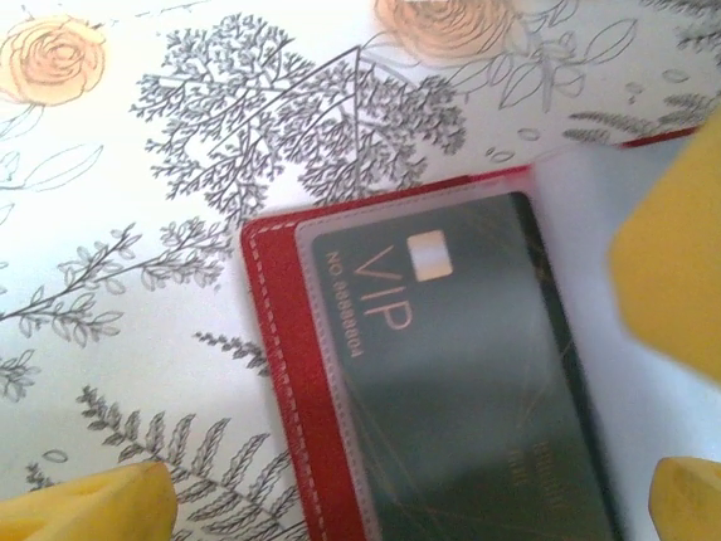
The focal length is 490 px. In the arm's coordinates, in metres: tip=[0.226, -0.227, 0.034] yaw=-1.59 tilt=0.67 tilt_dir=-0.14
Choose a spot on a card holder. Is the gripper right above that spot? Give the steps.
Card holder: at (317, 415)
Going straight down, the gripper lands at: (410, 472)
Offset right in the image ≈ -0.020 m
Offset up in the image ≈ 0.013 m
Image right, in the arm's axes = (cos(yaw), sin(yaw)) = (cos(-1.59), sin(-1.59)) = (-0.019, -1.000)
Image up, in the arm's axes = (-sin(yaw), cos(yaw)) = (1.000, -0.019)
Move = offset right * image right + offset up * image up = -0.020 * (-0.019, -1.000) + 0.013 * (1.000, -0.019) = (0.013, 0.020) m
Goal = tip + move = (0.226, -0.227) + (0.013, 0.020) = (0.239, -0.207) m
Distance to move = sqrt(0.013^2 + 0.020^2) = 0.024 m
Lined up (within 0.02 m)? 0.024 >= 0.02, so no
